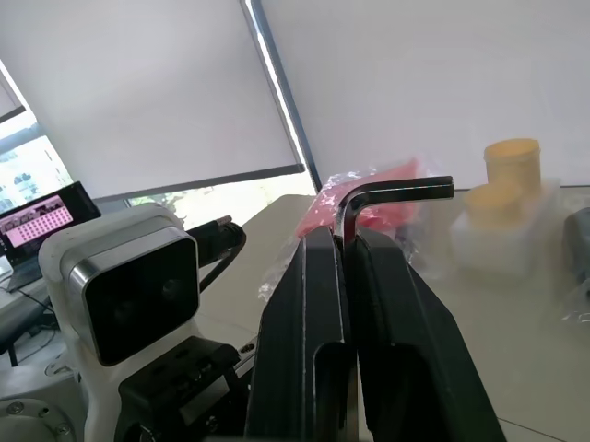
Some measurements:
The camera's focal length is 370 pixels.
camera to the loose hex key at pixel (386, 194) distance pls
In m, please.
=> About 0.089 m
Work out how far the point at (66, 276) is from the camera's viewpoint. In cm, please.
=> About 11.8 cm
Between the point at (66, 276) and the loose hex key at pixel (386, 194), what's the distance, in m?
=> About 0.104 m
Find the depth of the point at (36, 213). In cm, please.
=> About 123.8 cm
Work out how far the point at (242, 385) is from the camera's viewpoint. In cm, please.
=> About 14.4 cm
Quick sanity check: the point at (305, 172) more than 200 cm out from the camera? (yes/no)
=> No
